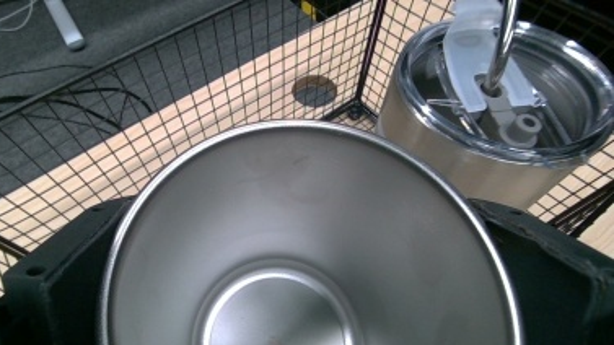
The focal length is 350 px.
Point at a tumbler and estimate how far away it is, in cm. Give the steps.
Position in the image: (453, 155)
Endpoints: (411, 40), (582, 162)
Size in pixels = √((582 - 411)² + (162 - 40)²) = 210 px
Actual size ≈ 8.2 cm
Depth = focal length × actual size / size in pixels = 350 × 8.2 / 210 = 13.7 cm
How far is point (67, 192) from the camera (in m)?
0.30
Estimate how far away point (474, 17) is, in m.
0.16
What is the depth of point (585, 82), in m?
0.14
